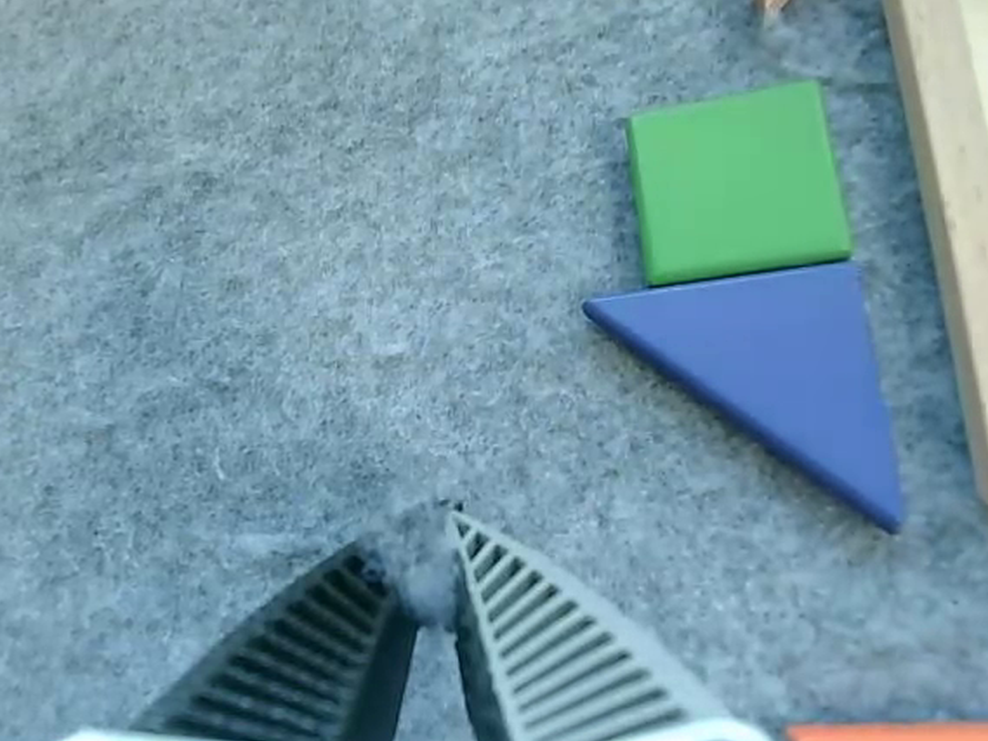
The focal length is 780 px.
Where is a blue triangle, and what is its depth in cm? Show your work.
Location: (771, 346)
Opposite edges: (736, 423), (848, 264)
Apparent size = √((848 - 736)² + (423 - 264)²) = 194 px
Physical size ≈ 3.3 cm
Distance from the camera = focal length · physical size / apparent size = 780 · 3.3 / 194 = 13.3 cm
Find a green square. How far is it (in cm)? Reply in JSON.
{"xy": [737, 181], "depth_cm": 14.0}
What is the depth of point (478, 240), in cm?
16.1
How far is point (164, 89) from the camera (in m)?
0.189
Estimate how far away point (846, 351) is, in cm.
13.0
